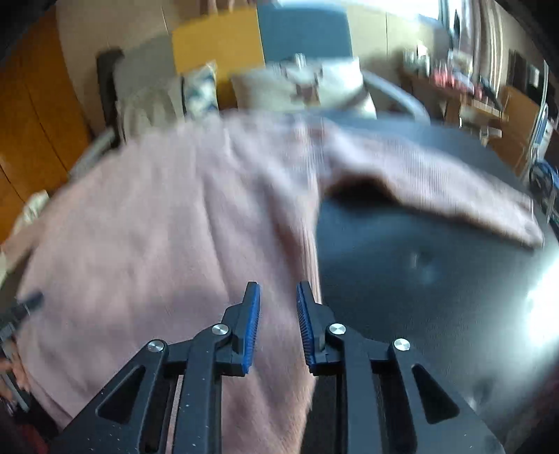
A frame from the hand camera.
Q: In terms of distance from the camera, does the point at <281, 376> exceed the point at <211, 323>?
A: no
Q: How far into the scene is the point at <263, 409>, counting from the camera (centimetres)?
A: 9.4
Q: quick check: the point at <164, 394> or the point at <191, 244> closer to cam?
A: point at <164, 394>
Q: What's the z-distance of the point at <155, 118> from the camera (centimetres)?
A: 66.2
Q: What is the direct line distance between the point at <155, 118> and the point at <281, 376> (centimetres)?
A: 90.7
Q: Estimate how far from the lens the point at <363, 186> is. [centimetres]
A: 21.7
